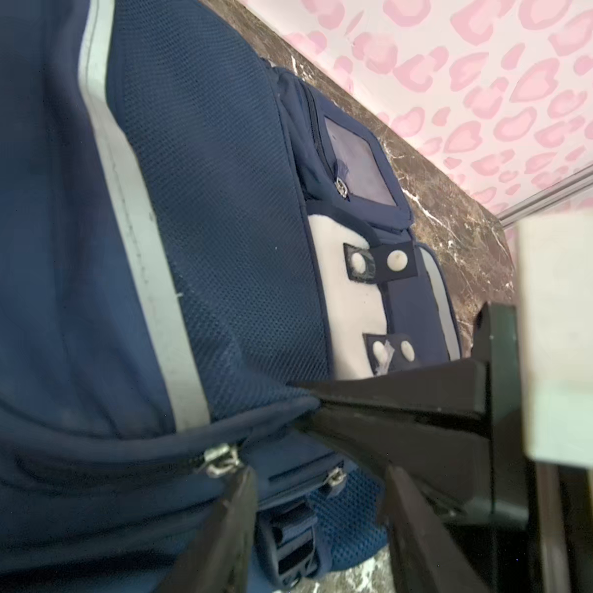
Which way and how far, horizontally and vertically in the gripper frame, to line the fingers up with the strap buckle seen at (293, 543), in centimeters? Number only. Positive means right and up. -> (-1.1, -8.7)
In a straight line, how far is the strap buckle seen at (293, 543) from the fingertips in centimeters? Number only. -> 9.4
